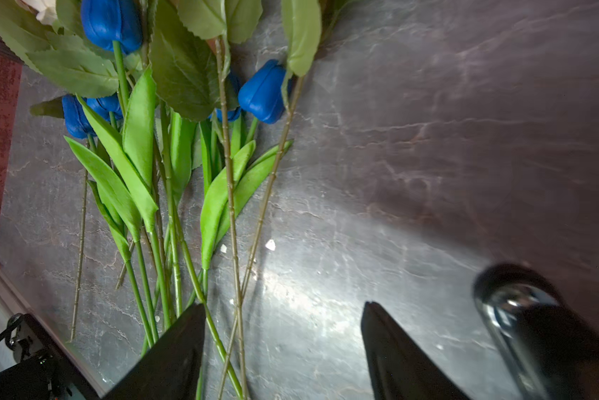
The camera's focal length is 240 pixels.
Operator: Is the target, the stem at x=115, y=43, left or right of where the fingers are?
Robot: Left.
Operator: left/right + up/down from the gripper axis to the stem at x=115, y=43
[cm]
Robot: Left: 10.9 cm, then up: 9.4 cm.
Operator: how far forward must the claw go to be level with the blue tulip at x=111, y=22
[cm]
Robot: About 11.0 cm.
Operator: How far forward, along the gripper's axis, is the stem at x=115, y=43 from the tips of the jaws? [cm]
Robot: About 11.4 cm.
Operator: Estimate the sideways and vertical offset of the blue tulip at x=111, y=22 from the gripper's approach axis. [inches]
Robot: Left: 4.2 in, then up: 4.1 in.
